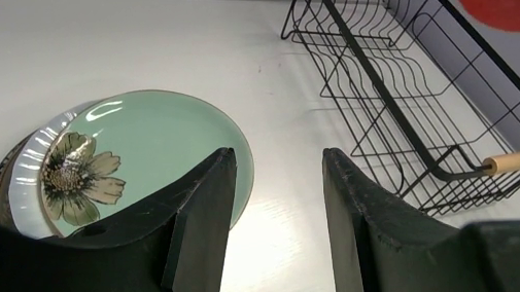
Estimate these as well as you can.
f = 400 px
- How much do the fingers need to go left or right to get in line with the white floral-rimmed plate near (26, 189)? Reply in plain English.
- 0.228m left, more or less.
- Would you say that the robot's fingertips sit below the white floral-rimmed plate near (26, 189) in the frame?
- No.
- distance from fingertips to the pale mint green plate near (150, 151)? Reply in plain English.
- About 0.309m.
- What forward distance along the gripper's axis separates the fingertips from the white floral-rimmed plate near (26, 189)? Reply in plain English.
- The white floral-rimmed plate near (26, 189): 0.085m.
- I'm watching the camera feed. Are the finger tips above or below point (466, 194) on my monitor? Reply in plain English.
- The finger tips appear above point (466, 194) in the image.
